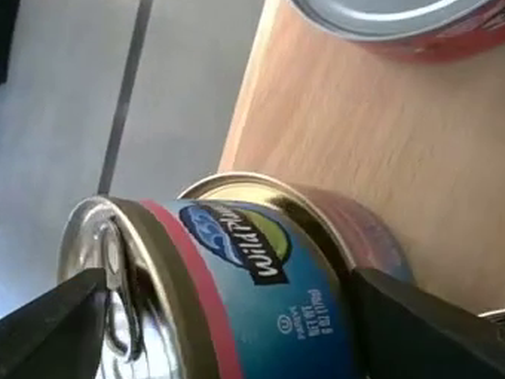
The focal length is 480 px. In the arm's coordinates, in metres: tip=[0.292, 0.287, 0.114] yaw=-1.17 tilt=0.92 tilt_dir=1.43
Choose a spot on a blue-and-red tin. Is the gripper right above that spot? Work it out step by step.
Blue-and-red tin: at (230, 306)
Where the gripper would land: (234, 292)
Gap right in the picture: about 0.010 m
Gap up in the picture: about -0.001 m
Picture right, in the arm's axes = (cos(yaw), sin(yaw)) = (cos(-1.17), sin(-1.17)) = (0.390, -0.921)
Picture up, in the arm's axes = (-sin(yaw), cos(yaw)) = (0.921, 0.390)
Move = gap right * picture right + gap up * picture up = 0.010 * (0.390, -0.921) + (-0.001) * (0.921, 0.390) = (0.003, -0.010) m
New position = tip + move = (0.292, 0.287) + (0.003, -0.010) = (0.295, 0.277) m
Distance to move = sqrt(0.003^2 + (-0.010)^2) = 0.010 m
Lined up (within 0.02 m)? 0.010 < 0.02, so yes
